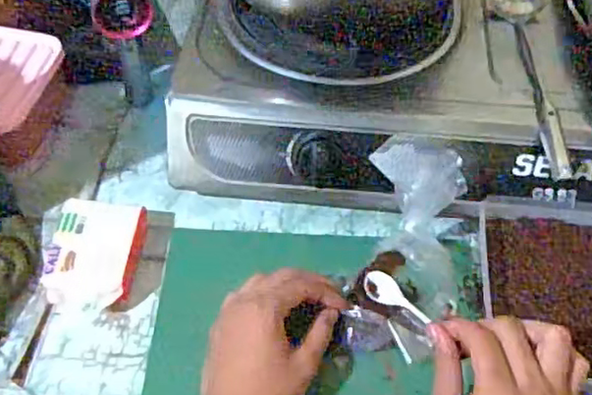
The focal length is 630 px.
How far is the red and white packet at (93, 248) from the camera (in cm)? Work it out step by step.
Endpoints: (93, 200), (93, 309)
True size ≈ 9.7 cm
Apparent size = 309 - 200 = 109 px
Depth = focal length * true size / apparent size = 630 * 9.7 / 109 = 56.1 cm
